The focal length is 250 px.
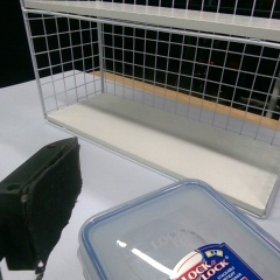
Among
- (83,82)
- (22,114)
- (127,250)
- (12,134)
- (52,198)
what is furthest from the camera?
(83,82)

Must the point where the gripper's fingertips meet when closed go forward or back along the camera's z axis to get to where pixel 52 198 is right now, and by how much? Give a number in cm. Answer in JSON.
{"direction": "back", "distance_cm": 3.5}

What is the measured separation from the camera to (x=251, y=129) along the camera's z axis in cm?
45.9

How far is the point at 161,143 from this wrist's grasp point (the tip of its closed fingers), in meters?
0.288

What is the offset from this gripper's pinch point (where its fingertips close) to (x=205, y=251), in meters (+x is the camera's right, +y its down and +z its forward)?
(0.028, 0.069, 0.057)

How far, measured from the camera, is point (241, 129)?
447 millimetres

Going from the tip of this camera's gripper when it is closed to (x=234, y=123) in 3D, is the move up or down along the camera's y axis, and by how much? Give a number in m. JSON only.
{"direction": "up", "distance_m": 0.039}

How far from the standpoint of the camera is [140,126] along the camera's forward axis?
0.443 metres

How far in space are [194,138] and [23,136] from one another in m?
0.280

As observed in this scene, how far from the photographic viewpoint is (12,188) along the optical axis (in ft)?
0.220

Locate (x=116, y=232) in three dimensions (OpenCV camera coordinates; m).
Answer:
(-0.017, 0.067, 0.184)

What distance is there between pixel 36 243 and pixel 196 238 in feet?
0.446

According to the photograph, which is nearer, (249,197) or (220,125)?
(249,197)

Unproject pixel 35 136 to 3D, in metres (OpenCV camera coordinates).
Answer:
(-0.172, -0.005, 0.431)

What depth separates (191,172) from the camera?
33.6 cm

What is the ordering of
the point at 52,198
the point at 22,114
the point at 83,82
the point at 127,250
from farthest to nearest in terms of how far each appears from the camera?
1. the point at 83,82
2. the point at 22,114
3. the point at 127,250
4. the point at 52,198

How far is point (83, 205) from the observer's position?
301mm

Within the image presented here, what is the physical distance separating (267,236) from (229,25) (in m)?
0.181

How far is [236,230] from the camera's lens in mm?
186

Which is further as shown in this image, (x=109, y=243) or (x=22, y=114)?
(x=22, y=114)

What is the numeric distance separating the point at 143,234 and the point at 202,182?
0.080 m

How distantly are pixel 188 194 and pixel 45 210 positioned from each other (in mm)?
166

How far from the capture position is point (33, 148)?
0.402 m

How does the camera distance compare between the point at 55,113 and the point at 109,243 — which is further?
the point at 55,113

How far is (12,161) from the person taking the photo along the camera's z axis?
1.226ft

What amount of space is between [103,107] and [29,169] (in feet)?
1.442

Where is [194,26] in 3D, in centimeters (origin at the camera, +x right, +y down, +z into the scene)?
(5.3, -11.1, 24.4)
